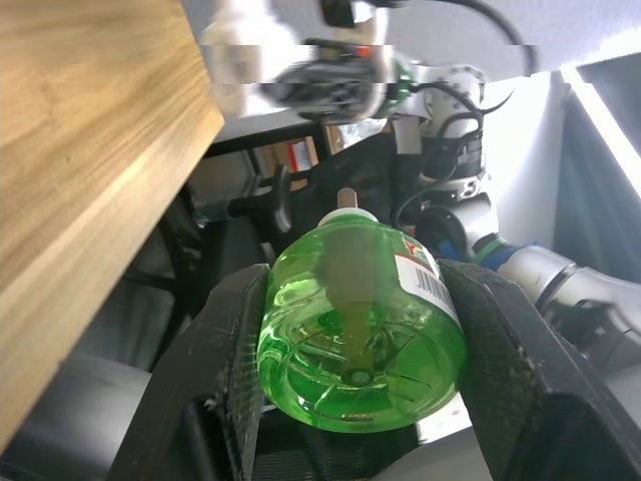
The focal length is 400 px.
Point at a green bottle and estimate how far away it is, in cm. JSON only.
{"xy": [362, 345], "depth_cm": 7.7}
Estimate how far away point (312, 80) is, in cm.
24.0
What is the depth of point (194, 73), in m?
0.462
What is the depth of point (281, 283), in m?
0.085
